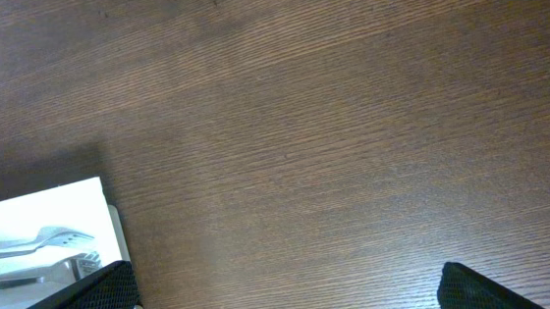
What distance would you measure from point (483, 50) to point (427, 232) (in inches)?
6.36

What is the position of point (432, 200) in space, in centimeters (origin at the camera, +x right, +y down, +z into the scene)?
(13.6, 4.0, 27.0)

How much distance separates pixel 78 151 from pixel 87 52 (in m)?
0.100

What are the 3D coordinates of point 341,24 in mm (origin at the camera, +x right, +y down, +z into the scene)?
(59, -115, 281)

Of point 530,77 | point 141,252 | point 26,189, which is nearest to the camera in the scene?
point 530,77

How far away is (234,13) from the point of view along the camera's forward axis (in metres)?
0.297

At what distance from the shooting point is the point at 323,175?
28.5 centimetres

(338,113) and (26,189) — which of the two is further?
(26,189)

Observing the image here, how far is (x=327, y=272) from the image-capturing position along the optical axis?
0.285 meters

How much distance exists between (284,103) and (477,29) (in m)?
0.174

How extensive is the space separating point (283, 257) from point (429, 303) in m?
0.134

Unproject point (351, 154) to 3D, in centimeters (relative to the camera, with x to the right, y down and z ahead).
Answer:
(6.8, 0.0, 28.1)

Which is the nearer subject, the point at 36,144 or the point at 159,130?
the point at 159,130

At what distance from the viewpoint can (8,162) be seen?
339 mm

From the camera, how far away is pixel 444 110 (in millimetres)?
267

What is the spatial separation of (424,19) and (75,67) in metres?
0.334

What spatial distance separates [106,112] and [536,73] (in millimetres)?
388

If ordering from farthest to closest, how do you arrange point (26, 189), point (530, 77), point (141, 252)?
point (26, 189) → point (141, 252) → point (530, 77)

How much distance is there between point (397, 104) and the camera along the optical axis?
27.4 centimetres

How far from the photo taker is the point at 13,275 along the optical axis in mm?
336

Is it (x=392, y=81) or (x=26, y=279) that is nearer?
(x=392, y=81)

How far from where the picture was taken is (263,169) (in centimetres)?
29.4

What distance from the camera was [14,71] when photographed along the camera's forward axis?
336 millimetres
